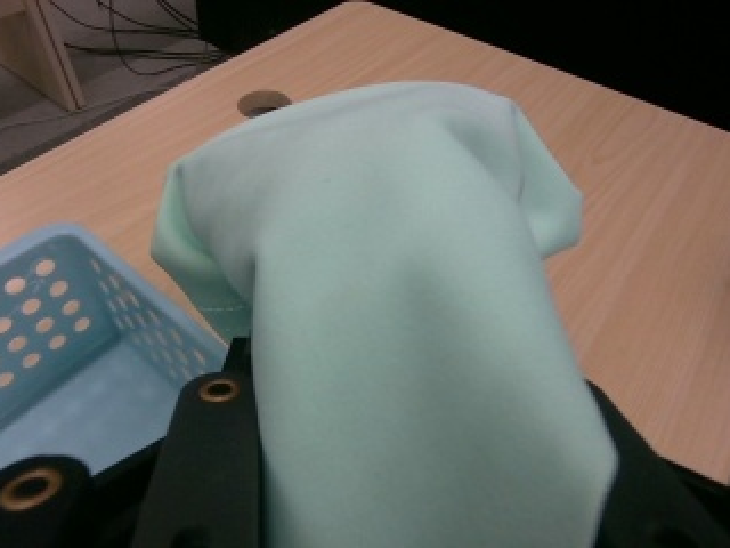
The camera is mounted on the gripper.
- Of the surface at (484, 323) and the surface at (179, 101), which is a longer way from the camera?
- the surface at (179, 101)
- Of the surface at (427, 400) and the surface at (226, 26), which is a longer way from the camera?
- the surface at (226, 26)
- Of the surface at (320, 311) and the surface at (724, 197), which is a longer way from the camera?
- the surface at (724, 197)
